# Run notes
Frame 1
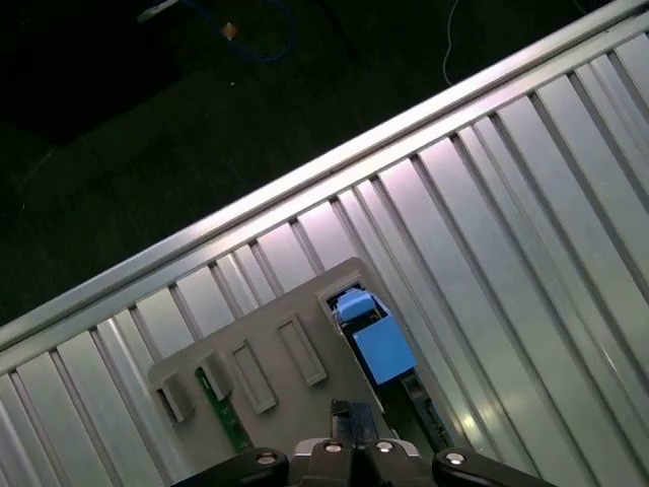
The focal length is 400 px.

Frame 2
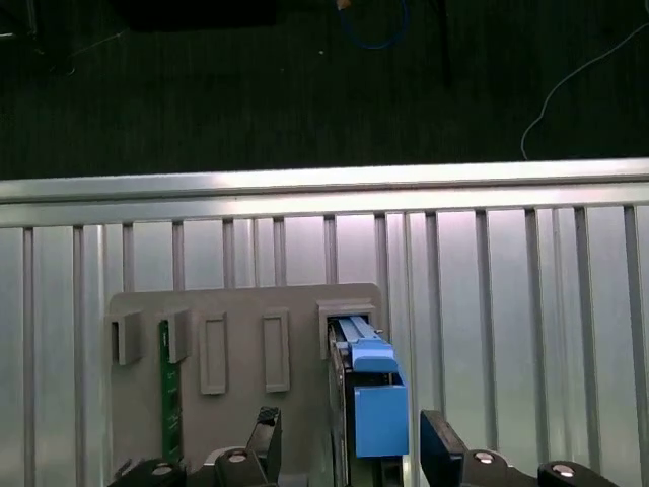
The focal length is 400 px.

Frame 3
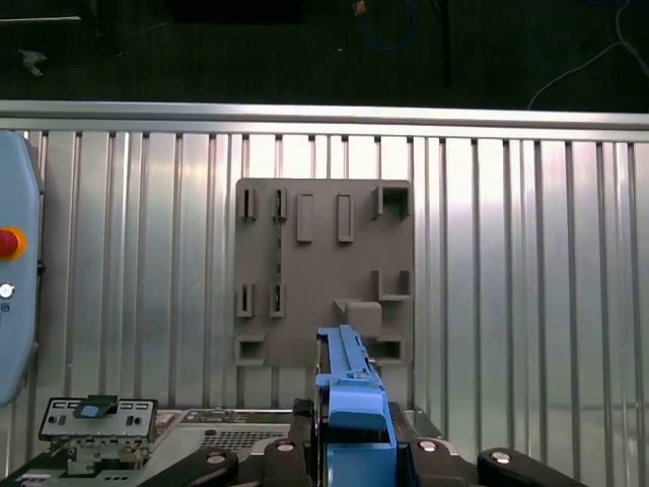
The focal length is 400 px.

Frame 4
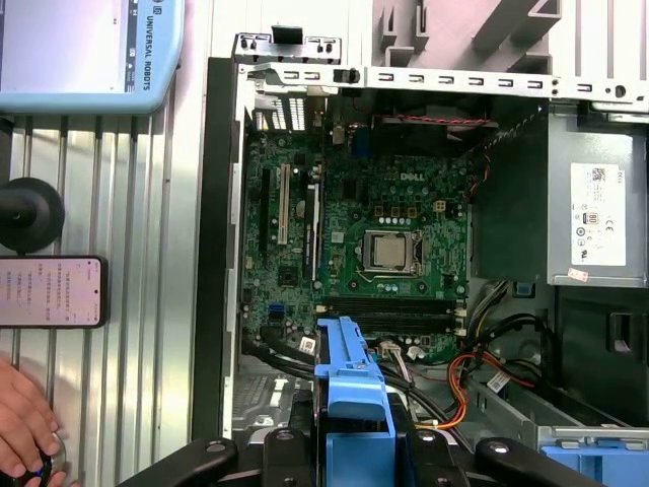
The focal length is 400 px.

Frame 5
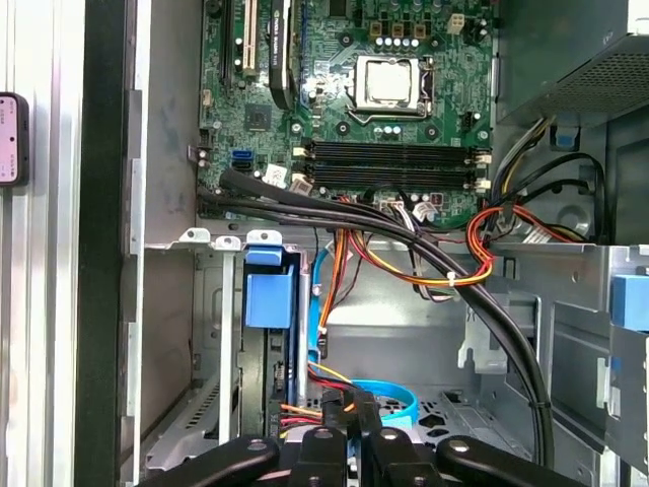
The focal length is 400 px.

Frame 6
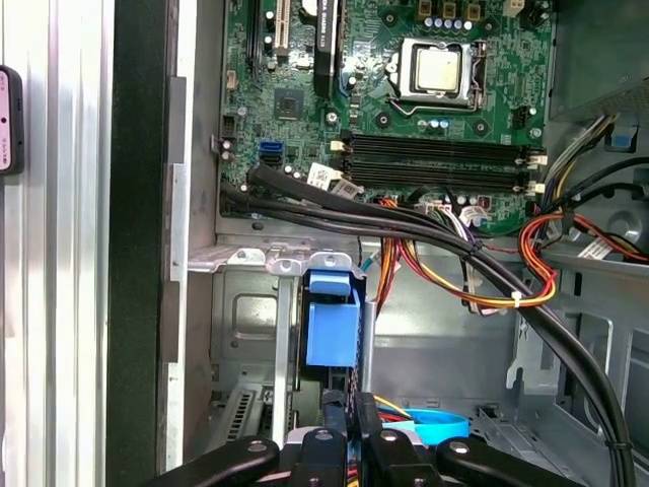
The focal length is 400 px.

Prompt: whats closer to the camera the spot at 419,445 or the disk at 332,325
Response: the spot at 419,445

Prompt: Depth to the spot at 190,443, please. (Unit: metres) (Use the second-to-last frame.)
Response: approximately 0.224 m

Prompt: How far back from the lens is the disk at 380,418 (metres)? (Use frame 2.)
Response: approximately 0.153 m

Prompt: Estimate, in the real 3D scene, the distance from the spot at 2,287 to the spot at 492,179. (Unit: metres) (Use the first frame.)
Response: approximately 1.357 m

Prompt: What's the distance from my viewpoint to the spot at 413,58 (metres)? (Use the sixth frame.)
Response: approximately 0.295 m

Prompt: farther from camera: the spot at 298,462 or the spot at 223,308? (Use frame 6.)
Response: the spot at 223,308

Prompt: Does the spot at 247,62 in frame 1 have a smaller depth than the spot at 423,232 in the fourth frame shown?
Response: no

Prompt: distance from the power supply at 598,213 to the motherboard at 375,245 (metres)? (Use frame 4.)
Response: approximately 0.205 m

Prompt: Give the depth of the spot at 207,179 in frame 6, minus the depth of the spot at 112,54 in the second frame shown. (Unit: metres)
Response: -0.877 m

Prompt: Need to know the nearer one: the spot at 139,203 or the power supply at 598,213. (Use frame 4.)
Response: the power supply at 598,213

